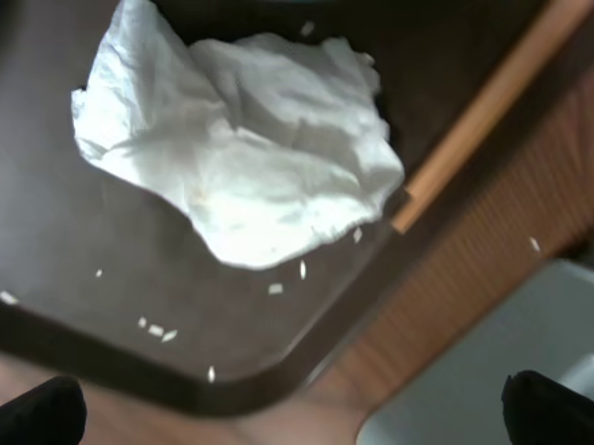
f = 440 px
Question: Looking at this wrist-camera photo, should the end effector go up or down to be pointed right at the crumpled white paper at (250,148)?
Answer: up

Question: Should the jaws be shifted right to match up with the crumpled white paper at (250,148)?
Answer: no

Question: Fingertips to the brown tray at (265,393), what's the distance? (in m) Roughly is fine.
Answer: 0.13 metres

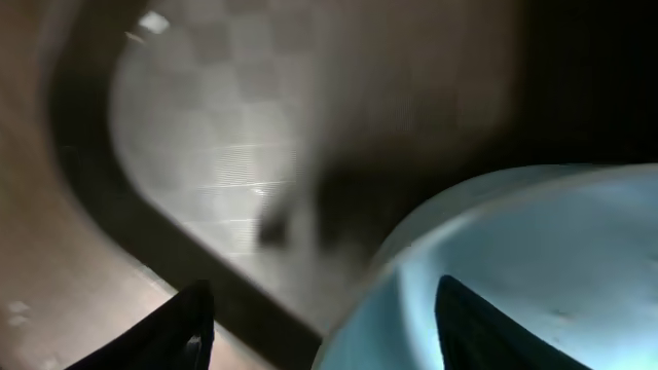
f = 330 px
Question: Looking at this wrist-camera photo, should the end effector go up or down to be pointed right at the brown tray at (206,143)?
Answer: up

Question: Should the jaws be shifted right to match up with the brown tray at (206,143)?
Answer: no

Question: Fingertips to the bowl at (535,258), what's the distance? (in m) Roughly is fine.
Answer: 0.07 metres

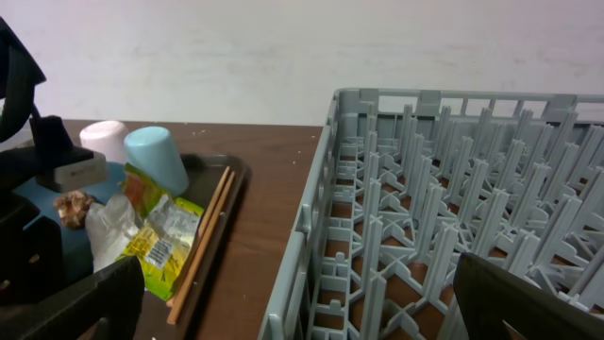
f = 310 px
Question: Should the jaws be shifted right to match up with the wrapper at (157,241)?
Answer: no

